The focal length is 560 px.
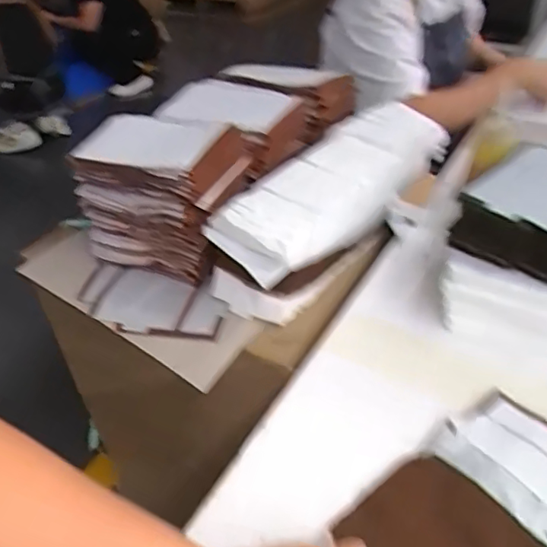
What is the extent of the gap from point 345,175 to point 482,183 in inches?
6.43

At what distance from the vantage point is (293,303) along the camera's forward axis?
0.65 meters

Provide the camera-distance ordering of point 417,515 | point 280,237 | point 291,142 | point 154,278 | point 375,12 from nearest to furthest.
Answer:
point 417,515
point 280,237
point 154,278
point 291,142
point 375,12

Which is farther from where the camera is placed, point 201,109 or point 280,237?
point 201,109

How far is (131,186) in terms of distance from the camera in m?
0.70

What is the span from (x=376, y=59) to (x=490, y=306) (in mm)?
648

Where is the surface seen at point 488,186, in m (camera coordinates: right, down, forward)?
(0.231, -0.094, 0.596)

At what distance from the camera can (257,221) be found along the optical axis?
2.066 ft

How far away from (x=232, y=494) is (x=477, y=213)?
1.210 feet

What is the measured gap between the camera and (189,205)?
682 mm

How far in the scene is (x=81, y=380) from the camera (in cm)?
96.8

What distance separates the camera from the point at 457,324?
2.000 ft

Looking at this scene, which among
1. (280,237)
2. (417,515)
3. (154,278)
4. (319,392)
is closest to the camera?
(417,515)

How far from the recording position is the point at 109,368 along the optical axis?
36.57 inches

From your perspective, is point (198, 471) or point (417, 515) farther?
point (198, 471)

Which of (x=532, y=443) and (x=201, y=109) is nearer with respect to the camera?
(x=532, y=443)

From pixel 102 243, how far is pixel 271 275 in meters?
0.30

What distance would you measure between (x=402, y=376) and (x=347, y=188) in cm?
23.8

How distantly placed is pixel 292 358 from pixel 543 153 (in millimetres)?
361

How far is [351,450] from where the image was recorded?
504 mm

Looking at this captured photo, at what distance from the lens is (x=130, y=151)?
0.83 metres

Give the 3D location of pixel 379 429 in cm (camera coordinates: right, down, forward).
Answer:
(9.8, 14.5, 51.6)

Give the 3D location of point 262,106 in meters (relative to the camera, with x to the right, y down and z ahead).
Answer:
(-0.018, -0.263, 0.876)
